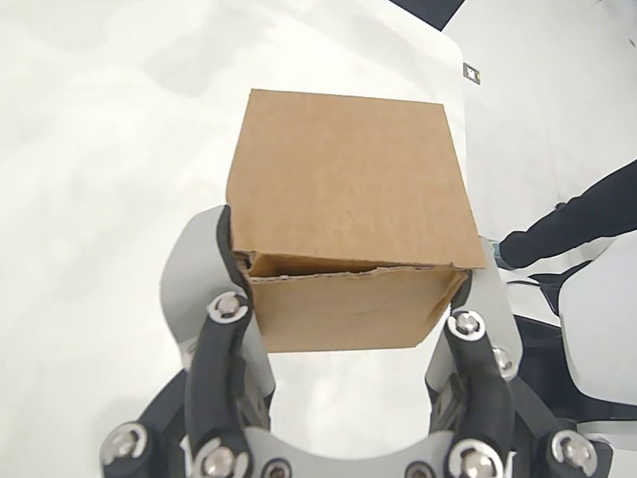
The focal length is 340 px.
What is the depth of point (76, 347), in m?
0.22
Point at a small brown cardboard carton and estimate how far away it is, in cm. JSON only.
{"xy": [356, 242], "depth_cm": 10.2}
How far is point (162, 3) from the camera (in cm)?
34.6
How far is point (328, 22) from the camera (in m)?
0.45
